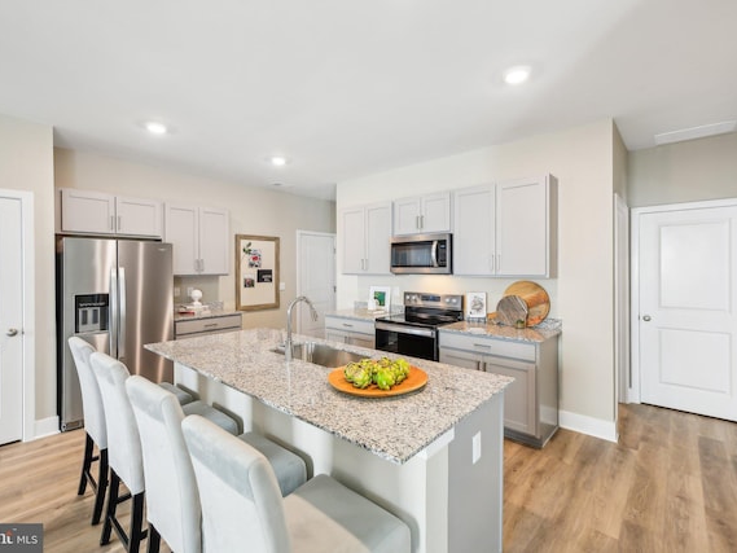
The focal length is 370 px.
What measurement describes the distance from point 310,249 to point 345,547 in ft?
17.4

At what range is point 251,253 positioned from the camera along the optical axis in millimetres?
5348

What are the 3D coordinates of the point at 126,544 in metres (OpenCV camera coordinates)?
(-1.16, 1.29, 1.77)

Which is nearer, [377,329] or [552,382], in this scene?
[552,382]

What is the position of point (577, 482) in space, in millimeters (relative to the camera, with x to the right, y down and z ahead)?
(1379, 1362, 2444)

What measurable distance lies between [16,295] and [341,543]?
3446 millimetres

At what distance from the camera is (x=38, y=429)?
3108mm

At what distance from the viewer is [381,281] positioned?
4809mm

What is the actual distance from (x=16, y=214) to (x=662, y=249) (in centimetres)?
583

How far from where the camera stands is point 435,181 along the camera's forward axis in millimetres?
4165

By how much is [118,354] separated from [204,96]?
8.19 feet

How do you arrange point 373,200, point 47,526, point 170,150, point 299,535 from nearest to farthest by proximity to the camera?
point 299,535 < point 47,526 < point 170,150 < point 373,200

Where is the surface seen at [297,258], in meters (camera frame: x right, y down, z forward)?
(-1.15, -0.29, 5.97)

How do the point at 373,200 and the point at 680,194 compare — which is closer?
the point at 680,194

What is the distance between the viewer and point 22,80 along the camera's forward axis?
2413mm

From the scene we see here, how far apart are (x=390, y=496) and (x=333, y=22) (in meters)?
2.17

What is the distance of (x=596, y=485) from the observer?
95.0 inches

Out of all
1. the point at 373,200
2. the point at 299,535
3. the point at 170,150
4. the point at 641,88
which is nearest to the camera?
the point at 299,535

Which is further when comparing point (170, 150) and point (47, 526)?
point (170, 150)

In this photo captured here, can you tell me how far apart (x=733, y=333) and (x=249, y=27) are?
4565 millimetres

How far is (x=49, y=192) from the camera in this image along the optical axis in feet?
10.3

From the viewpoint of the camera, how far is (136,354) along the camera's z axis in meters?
3.62

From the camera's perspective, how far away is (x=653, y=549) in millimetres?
1866
